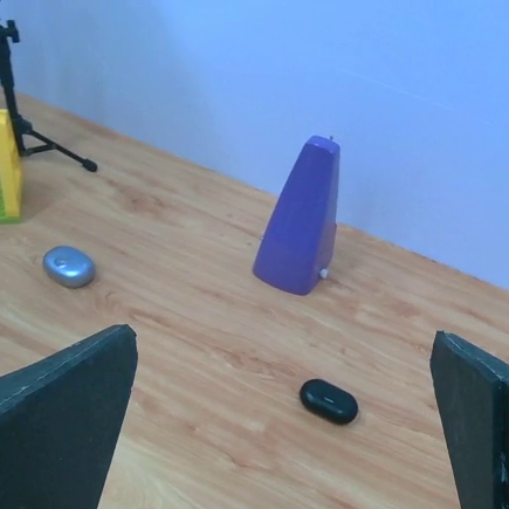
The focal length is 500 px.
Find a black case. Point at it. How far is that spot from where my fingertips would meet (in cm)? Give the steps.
Where the fingertips would meet: at (281, 338), depth ≈ 14.9 cm
Black case: at (330, 400), depth ≈ 54.7 cm
Ahead = object depth − fingertip depth = 54.7 − 14.9 = 39.8 cm
Right of the fingertips ≈ 3.8 cm
Down from the fingertips ≈ 11.6 cm
Total distance = √(ahead² + right² + down²) = √(39.8² + 3.8² + 11.6²) = 41.6 cm
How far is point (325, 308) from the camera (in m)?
0.68
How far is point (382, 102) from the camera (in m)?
0.70
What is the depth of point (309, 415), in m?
0.55
